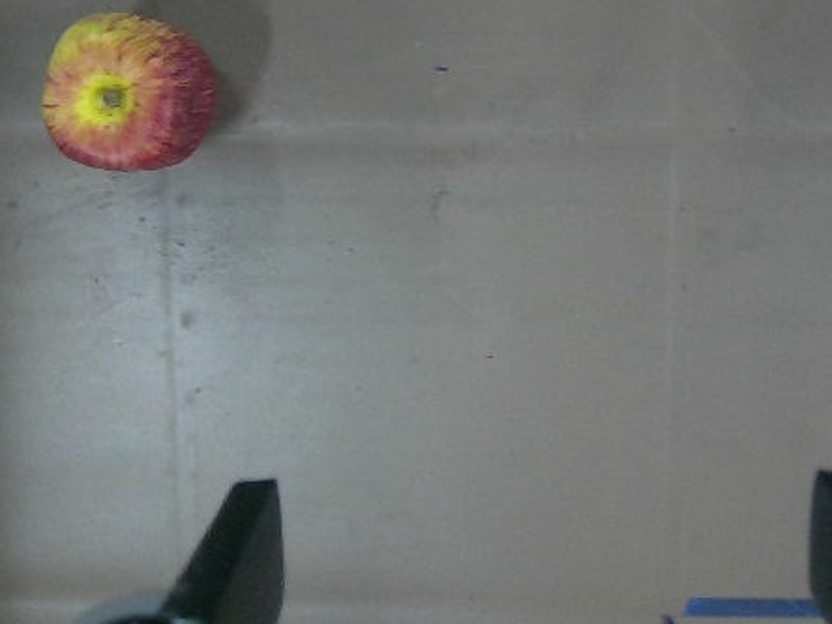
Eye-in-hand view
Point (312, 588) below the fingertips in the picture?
yes
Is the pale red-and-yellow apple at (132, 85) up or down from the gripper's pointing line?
up
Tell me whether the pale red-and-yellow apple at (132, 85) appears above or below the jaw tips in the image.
above
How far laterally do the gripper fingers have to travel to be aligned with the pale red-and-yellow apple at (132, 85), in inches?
left 6.0 in
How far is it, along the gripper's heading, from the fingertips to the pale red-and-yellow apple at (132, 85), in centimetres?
19.6 cm
